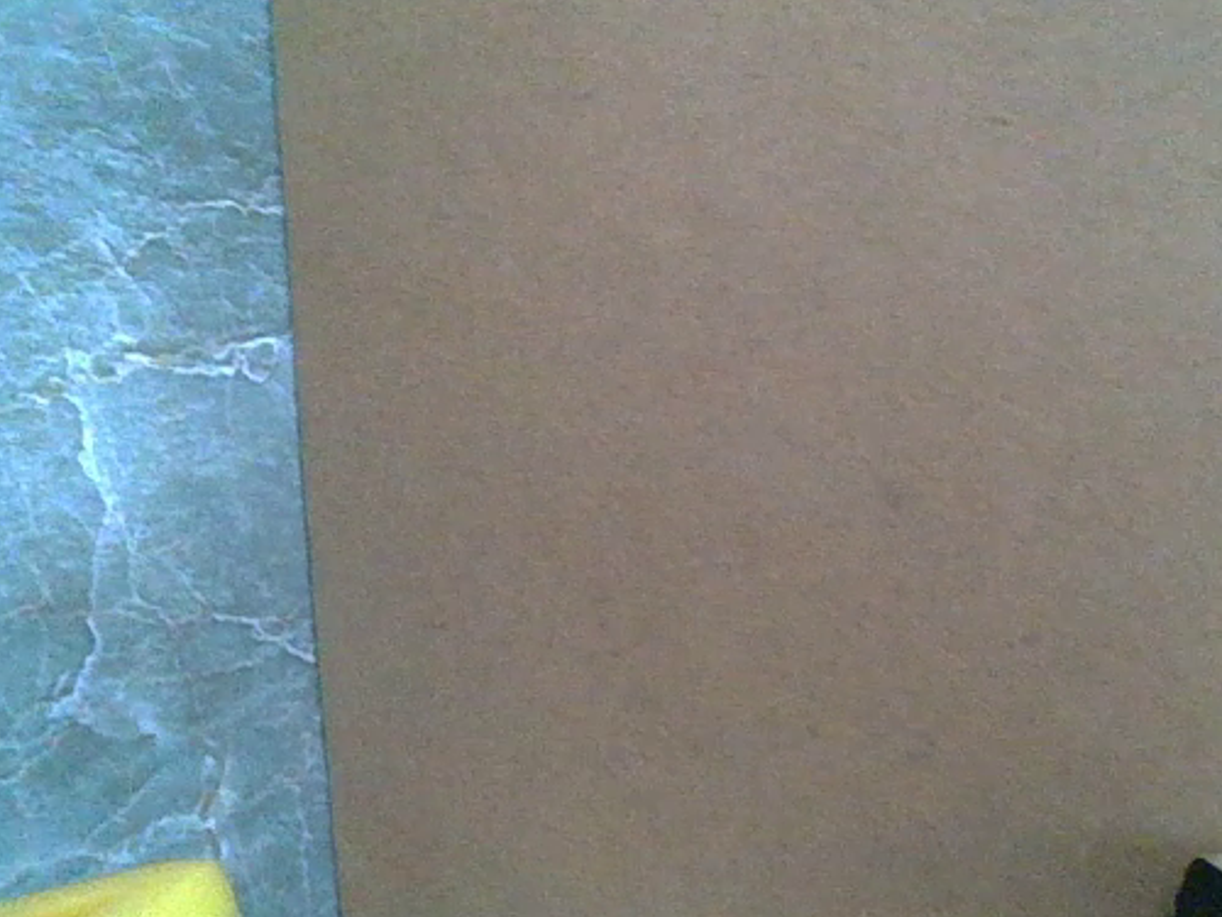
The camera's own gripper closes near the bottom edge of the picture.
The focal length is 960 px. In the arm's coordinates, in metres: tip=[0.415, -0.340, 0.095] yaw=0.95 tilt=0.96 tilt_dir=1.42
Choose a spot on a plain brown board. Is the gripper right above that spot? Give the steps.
Plain brown board: at (895, 446)
Going straight down, the gripper lands at: (312, 772)
Offset right in the picture ≈ 0.025 m
Offset up in the picture ≈ 0.045 m
Picture right, in the arm's axes = (cos(yaw), sin(yaw)) = (cos(0.95), sin(0.95)) = (0.582, 0.813)
Picture up, in the arm's axes = (-sin(yaw), cos(yaw)) = (-0.813, 0.582)
Move = offset right × picture right + offset up × picture up = 0.025 × (0.582, 0.813) + 0.045 × (-0.813, 0.582) = (-0.022, 0.047) m
Target = tip + move = (0.415, -0.340) + (-0.022, 0.047) = (0.393, -0.293) m
Distance to move = √((-0.022)² + 0.047²) = 0.052 m
Lined up (within 0.02 m)? 0.052 ≥ 0.02, so no
